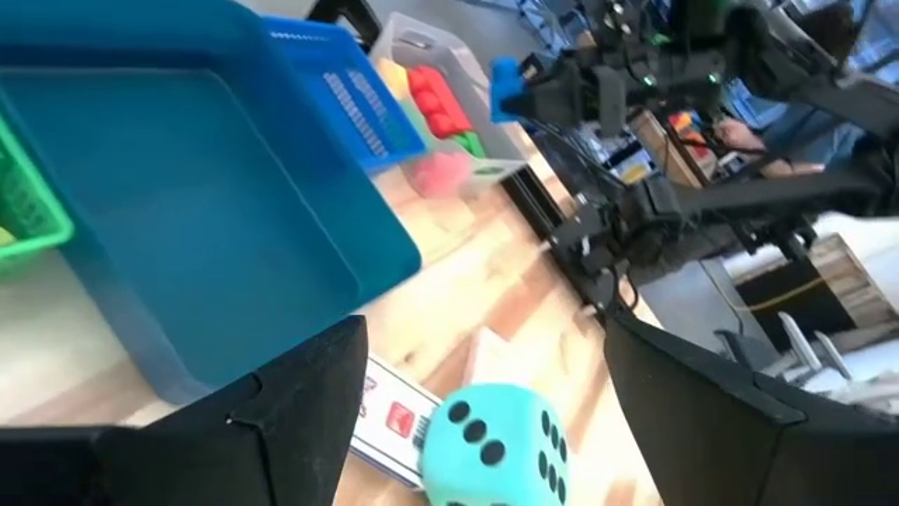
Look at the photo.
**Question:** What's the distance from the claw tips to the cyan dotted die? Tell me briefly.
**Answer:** My estimate: 20.4 centimeters.

